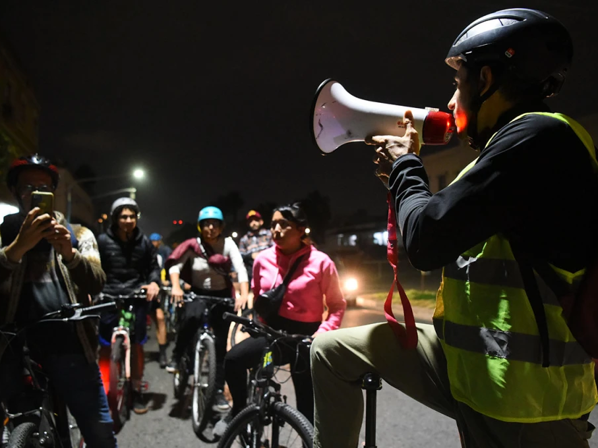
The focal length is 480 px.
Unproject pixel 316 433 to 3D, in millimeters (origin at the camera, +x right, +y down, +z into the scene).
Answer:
(68, 825, 1907)

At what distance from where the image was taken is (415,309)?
13164 mm

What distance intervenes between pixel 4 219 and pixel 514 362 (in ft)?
9.43

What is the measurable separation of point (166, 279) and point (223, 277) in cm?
558

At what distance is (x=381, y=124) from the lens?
187 centimetres

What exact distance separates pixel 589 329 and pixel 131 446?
4.28 meters

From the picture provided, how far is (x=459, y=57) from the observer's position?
1.60 meters

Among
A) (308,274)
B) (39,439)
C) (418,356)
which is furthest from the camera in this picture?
(308,274)

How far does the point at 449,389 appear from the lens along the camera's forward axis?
1.71m

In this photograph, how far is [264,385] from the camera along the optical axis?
3054 mm

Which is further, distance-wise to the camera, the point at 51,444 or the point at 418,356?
the point at 51,444

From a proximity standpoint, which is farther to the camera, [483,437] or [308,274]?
[308,274]

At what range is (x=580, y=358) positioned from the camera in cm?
136

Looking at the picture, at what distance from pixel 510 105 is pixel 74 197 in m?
71.5

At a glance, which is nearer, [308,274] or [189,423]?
[308,274]

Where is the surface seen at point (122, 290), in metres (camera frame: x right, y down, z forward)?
(-2.06, 0.78, 5.64)

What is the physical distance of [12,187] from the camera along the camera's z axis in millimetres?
3017

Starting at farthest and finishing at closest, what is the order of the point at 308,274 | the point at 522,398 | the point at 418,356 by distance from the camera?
the point at 308,274 → the point at 418,356 → the point at 522,398

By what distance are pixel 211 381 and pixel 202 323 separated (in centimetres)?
76

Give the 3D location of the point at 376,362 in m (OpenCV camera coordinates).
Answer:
(0.29, 0.51, 1.80)

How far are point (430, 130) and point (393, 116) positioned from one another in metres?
0.16

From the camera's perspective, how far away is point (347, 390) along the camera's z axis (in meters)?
1.86

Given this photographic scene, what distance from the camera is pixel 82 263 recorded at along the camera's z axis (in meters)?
2.92
